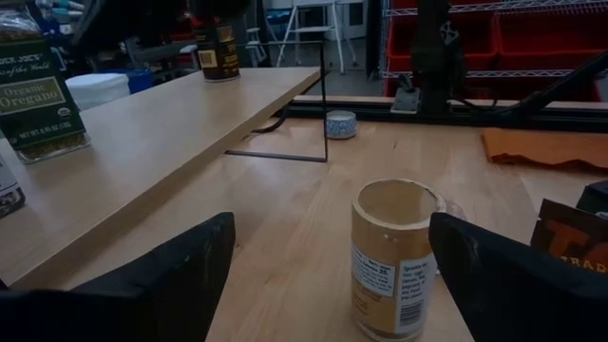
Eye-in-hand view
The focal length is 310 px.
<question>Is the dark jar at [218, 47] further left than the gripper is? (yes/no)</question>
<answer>Yes.</answer>
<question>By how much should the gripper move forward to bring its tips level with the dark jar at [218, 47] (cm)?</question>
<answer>32.4 centimeters.</answer>
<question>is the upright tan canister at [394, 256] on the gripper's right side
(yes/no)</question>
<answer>Yes.</answer>
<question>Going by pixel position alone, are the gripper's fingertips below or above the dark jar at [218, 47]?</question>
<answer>Below.</answer>
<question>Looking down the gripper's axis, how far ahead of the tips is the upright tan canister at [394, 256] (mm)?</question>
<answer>62 millimeters.</answer>
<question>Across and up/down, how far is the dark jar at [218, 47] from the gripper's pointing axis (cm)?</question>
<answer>Left: 12.2 centimeters, then up: 7.4 centimeters.</answer>
